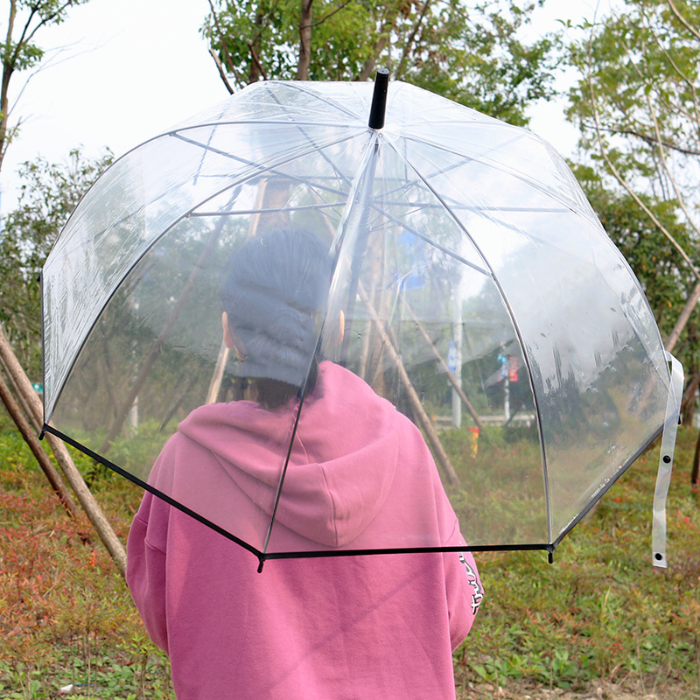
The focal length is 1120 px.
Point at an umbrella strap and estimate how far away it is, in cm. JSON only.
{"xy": [667, 461], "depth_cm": 147.4}
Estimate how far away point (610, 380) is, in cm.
141.9
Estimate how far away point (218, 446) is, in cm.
124.9
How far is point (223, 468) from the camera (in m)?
1.253
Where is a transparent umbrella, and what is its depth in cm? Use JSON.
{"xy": [396, 310], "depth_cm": 129.7}
